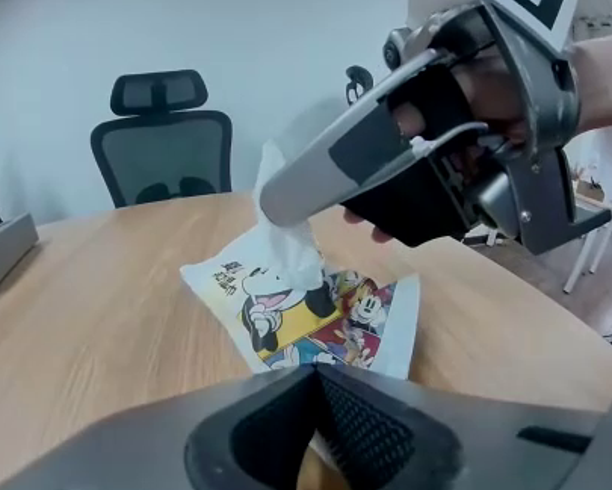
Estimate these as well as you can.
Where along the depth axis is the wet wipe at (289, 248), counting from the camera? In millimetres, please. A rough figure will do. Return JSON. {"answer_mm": 125}
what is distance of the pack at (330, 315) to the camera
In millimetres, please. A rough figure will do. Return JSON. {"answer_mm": 115}
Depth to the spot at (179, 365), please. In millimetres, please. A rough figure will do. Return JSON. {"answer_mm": 122}
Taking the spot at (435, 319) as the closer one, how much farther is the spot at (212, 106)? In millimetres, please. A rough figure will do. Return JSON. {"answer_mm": 966}
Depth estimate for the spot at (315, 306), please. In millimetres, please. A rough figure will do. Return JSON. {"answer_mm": 117}
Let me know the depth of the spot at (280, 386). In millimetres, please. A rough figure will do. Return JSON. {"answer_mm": 81}
